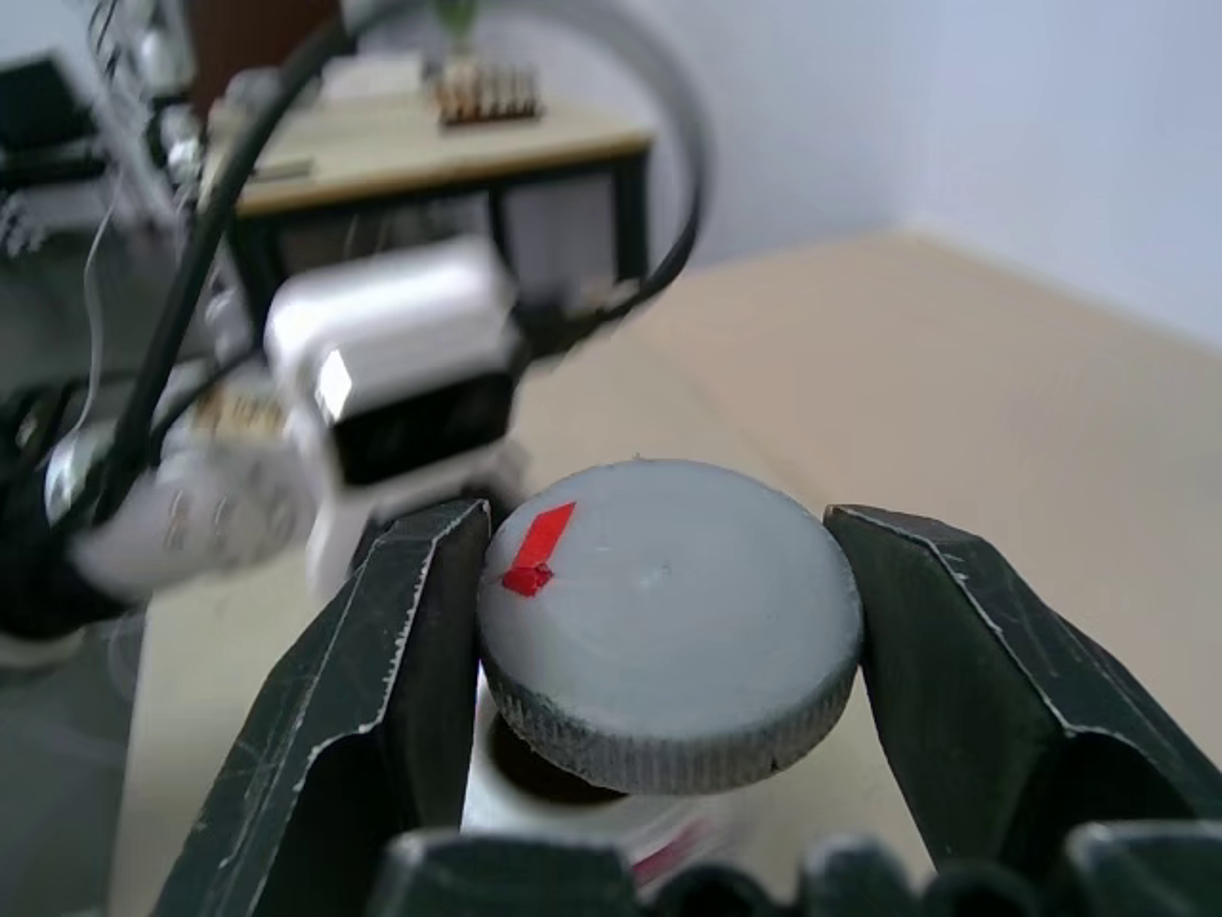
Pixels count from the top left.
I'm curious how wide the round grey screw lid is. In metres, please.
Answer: 0.044 m.
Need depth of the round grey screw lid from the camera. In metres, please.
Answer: 0.087 m.
